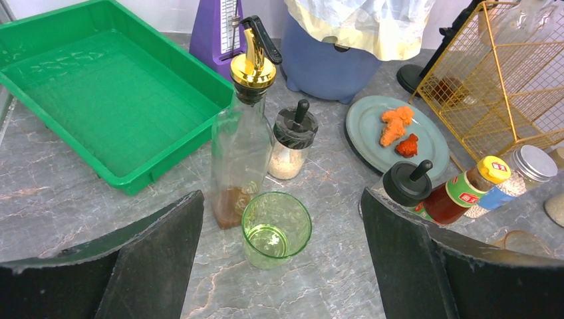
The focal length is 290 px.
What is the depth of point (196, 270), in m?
0.370
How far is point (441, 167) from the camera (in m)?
0.549
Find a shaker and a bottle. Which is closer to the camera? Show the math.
Shaker: at (294, 129), depth ≈ 39.7 cm
Bottle: at (241, 131), depth ≈ 25.7 cm
Compare the depths: 25.7 < 39.7
Answer: bottle
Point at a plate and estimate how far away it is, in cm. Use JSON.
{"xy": [365, 124], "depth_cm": 58.2}
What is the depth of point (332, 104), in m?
0.611
